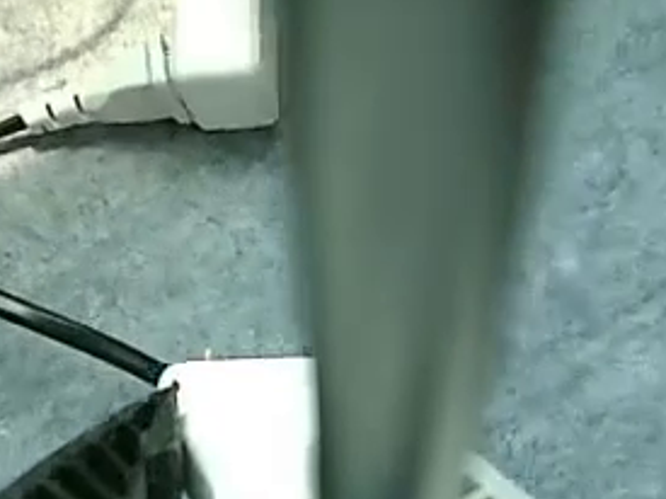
What is the depth value of pixel (240, 178)? [cm]
=> 26.1 cm
How much farther off is pixel (131, 204) than the white plug seen at (245, 468)? [cm]
=> 13.8 cm
Report the depth value at pixel (596, 461). [cm]
=> 24.1 cm
Give me the direct distance from the white plug seen at (245, 468) to pixel (596, 461). [cm]
=> 14.1 cm
So how far away from us is pixel (596, 357) in this picture? [cm]
=> 24.9 cm
Where along the depth axis is pixel (635, 480), counting from the camera? [cm]
=> 24.0 cm
Report the point-to-point distance between pixel (596, 357) and pixel (124, 165). [cm]
=> 11.8 cm
Please compute the straight-line distance between pixel (635, 480) and pixel (240, 178). [cm]
=> 11.2 cm
